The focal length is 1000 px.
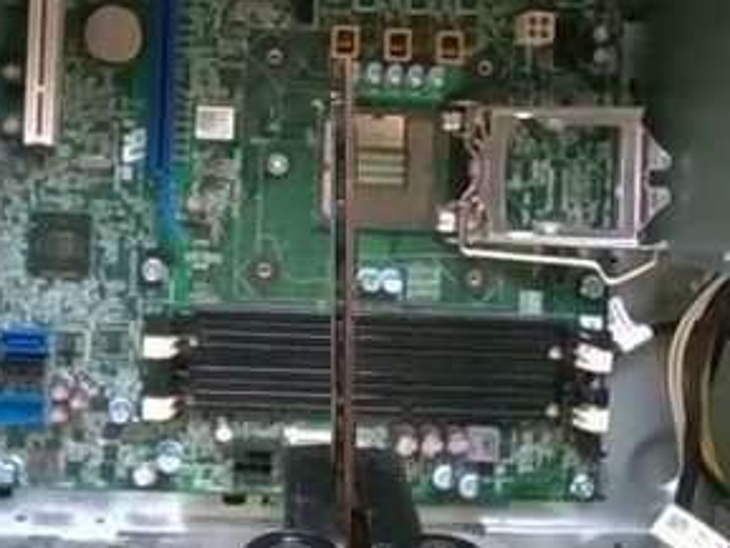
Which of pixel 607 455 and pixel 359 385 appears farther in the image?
pixel 607 455

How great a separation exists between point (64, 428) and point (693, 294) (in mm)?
232

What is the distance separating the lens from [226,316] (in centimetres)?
34.7

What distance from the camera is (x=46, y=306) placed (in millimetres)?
342

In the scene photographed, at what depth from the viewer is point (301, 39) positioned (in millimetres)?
343

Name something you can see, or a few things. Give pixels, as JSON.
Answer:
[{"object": "stick", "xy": [344, 286]}]

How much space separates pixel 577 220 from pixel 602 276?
0.026 m

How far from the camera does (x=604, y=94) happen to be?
0.359 metres

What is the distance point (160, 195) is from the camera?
34.3 centimetres

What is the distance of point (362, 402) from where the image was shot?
0.357 meters

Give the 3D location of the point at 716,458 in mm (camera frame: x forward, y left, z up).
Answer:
(383, -126, -66)

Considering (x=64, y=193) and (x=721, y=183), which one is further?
(x=64, y=193)

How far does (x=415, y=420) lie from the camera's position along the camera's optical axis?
361 mm

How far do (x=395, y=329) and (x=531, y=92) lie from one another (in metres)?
0.097

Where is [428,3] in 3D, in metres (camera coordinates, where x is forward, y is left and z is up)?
(0.348, -0.022, 0.095)

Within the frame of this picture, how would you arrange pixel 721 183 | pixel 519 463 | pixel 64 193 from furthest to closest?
pixel 519 463, pixel 64 193, pixel 721 183

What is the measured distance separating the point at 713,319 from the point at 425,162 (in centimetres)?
11.8

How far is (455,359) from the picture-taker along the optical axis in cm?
36.0
